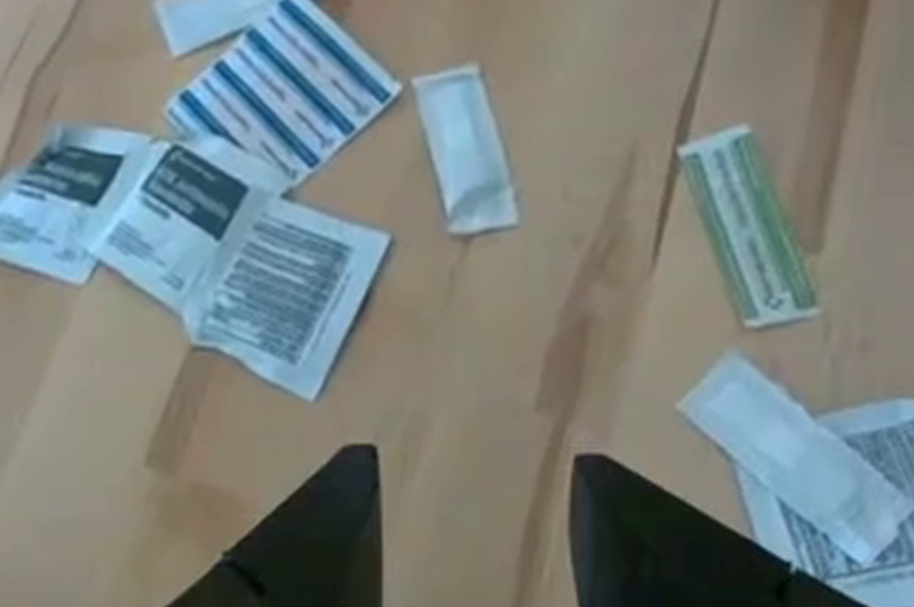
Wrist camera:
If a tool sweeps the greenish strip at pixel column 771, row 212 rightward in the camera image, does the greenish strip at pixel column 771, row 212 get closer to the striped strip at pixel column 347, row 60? no
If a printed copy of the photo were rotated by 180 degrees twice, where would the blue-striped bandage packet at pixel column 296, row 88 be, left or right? left
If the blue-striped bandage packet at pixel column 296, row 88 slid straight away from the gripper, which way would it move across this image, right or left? left
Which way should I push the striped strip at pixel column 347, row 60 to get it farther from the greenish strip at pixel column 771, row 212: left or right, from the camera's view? left
